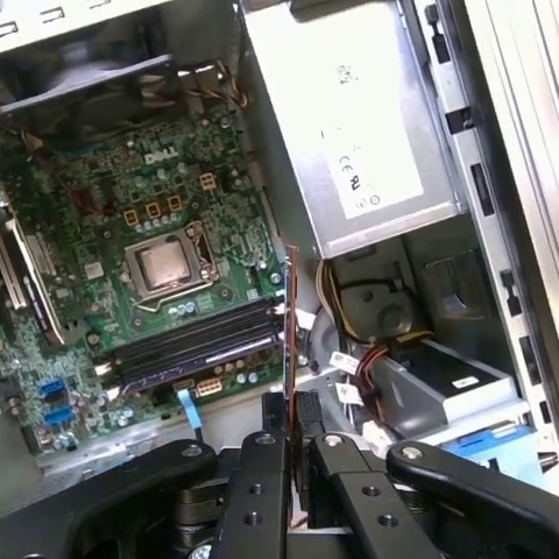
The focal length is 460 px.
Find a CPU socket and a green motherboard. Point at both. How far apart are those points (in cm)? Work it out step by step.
CPU socket: pixel (168, 267), depth ≈ 37.1 cm
Green motherboard: pixel (140, 230), depth ≈ 36.6 cm
Gap across the image ≈ 3.6 cm
Depth gap = 37.1 − 36.6 = 0.5 cm
Total distance = √(gap across the image² + depth gap²) = √(3.6² + 0.5²) = 3.6 cm
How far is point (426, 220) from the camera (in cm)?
23.9
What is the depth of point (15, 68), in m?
0.23
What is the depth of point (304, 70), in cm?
23.0
